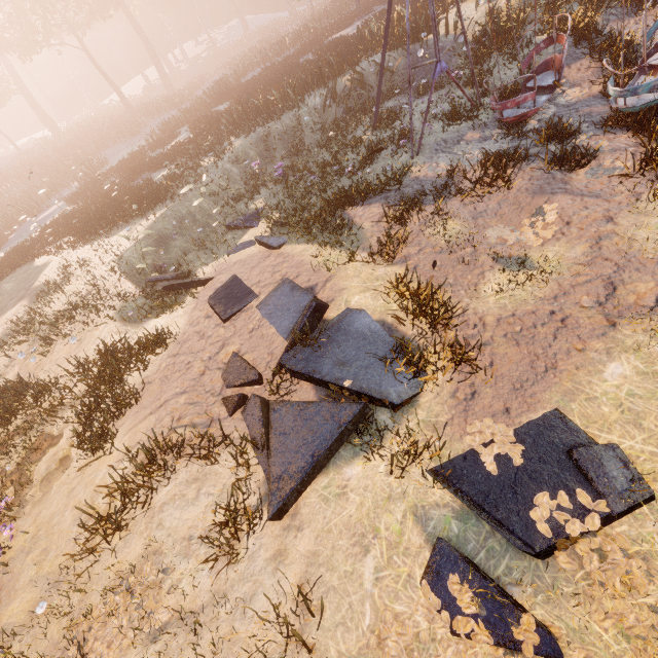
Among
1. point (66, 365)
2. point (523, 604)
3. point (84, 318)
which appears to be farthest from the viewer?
point (84, 318)

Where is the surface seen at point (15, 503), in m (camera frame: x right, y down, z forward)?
(-5.90, 3.28, 6.20)

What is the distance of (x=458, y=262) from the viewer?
6516mm

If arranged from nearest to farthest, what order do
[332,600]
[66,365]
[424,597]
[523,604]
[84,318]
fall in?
[523,604]
[424,597]
[332,600]
[66,365]
[84,318]

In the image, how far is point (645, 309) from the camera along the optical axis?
436 cm

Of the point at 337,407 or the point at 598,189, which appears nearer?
the point at 337,407

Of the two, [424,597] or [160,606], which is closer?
[424,597]

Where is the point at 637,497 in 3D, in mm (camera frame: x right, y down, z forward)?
(2940, 1600, 3131)

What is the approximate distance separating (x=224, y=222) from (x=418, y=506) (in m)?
10.7

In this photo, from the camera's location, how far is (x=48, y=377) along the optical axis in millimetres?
9219

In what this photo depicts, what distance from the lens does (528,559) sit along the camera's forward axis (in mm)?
3248

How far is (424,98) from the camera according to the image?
41.4 feet

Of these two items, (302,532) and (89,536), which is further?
(89,536)

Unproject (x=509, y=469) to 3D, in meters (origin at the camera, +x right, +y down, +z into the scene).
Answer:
(2.06, 1.60, 3.76)

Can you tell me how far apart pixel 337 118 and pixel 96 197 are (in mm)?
15758

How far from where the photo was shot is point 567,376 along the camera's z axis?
420 cm

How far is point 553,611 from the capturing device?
9.75 ft

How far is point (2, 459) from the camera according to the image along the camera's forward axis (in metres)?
7.01

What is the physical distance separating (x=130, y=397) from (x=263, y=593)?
553cm

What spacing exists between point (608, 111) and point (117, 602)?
519 inches

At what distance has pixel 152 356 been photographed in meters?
8.26

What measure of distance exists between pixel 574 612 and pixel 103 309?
11729mm

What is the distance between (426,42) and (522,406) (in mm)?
16052
